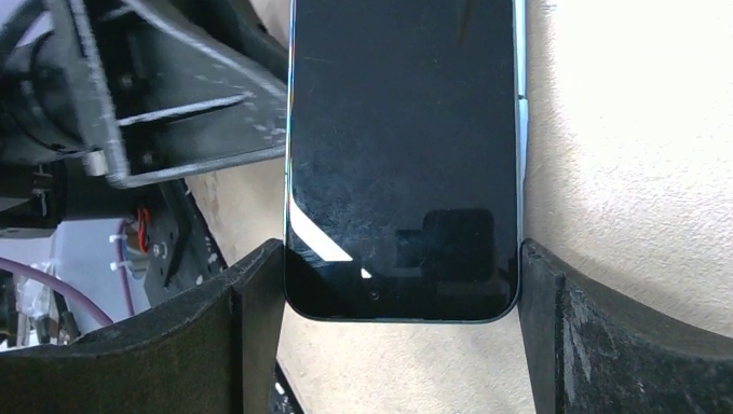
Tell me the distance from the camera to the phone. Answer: Around 5.5 inches.
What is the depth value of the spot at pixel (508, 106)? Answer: Around 5.4 inches.
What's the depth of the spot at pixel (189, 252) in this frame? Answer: Around 14.6 inches.
